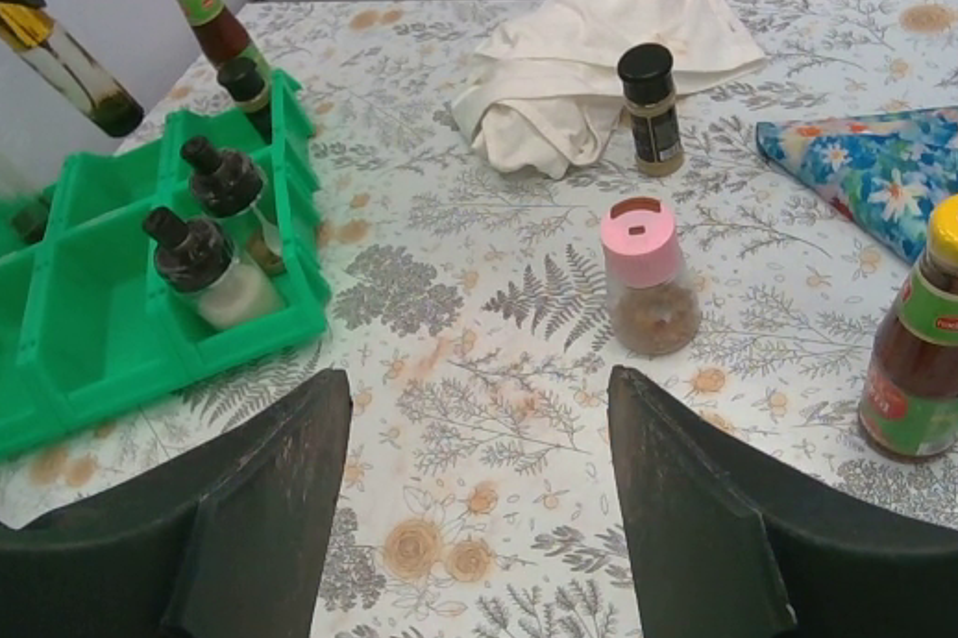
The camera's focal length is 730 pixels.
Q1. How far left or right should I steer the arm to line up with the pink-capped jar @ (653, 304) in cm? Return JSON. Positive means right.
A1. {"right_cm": 11.0}

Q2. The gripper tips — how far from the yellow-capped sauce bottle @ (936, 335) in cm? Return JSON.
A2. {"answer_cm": 27.2}

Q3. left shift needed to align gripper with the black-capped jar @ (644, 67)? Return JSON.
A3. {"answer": false}

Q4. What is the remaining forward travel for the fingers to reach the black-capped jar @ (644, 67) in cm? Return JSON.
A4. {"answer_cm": 38.8}

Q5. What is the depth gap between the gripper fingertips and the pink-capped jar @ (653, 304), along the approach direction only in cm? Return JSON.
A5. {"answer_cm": 21.5}

